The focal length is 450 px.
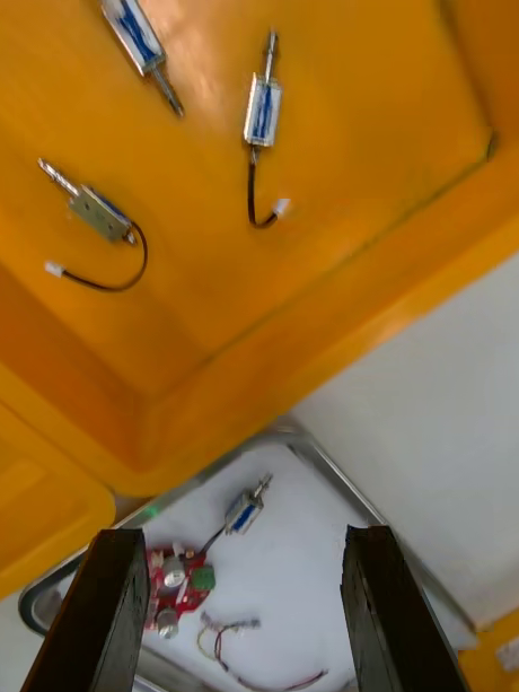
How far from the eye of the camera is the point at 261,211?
0.252 metres

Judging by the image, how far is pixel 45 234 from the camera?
237mm

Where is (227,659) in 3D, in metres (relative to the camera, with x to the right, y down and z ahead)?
(-0.031, 0.296, 0.423)

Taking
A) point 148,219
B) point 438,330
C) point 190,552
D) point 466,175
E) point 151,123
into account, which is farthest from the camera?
point 190,552

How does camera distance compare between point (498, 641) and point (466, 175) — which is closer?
point (466, 175)

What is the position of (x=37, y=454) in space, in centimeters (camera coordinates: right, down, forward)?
(-11.2, 5.5, 22.2)

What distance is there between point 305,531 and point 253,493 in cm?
6.5

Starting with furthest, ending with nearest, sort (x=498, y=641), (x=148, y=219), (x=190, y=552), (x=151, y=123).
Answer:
(x=498, y=641) → (x=190, y=552) → (x=148, y=219) → (x=151, y=123)

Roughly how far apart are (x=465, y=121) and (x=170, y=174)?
0.558ft

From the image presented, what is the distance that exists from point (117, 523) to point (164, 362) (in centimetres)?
12.4

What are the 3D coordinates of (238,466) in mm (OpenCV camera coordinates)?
(-15, 88, 326)

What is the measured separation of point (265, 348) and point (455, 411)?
0.584 ft

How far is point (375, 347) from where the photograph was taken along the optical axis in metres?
0.227

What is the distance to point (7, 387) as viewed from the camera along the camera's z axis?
0.668 ft

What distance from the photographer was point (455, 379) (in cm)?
33.3

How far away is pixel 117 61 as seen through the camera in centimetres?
20.8

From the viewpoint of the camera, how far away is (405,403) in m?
0.334

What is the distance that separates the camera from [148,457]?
0.249m

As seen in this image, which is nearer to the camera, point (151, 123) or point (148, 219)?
point (151, 123)

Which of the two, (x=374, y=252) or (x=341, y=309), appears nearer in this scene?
(x=341, y=309)

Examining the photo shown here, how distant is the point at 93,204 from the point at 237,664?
0.433 metres

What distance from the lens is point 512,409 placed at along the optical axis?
356mm

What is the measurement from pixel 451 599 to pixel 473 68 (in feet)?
1.358
